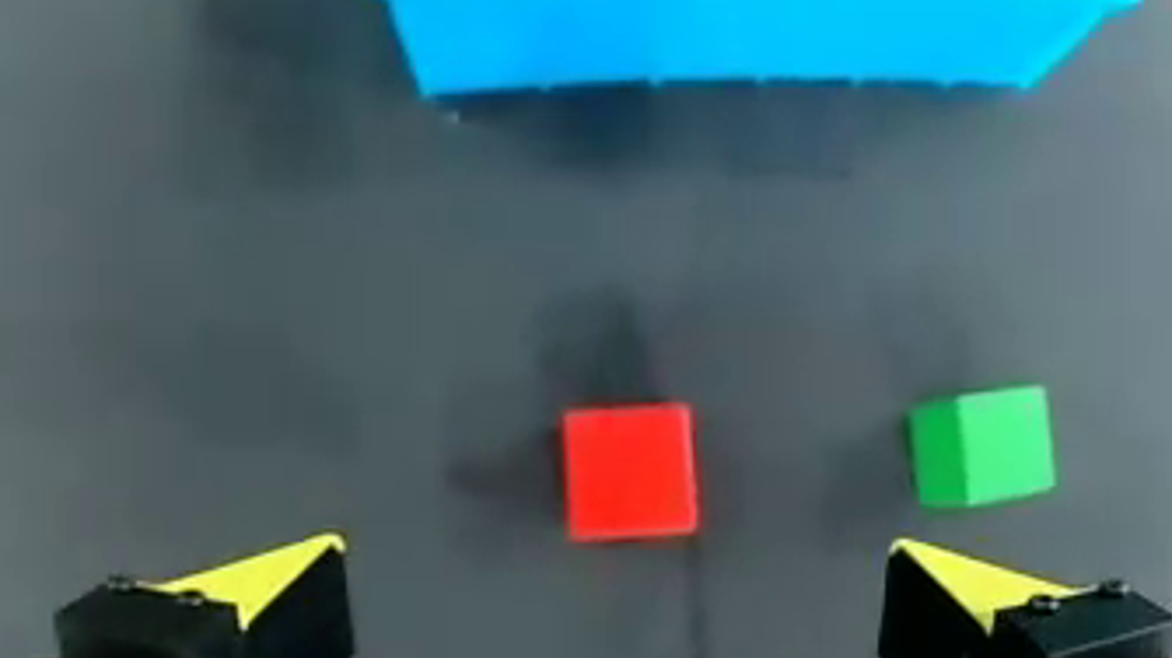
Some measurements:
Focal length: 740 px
Query: To help a person at the camera spot the red cube at x=627, y=456, should I tell them it's left or right of the green cube at x=977, y=446?
A. right B. left
Result: B.
Query: After img = np.flipud(img), which side of the green cube at x=977, y=446 is the red cube at x=627, y=456 on, right or left?
A. right B. left
Result: B.
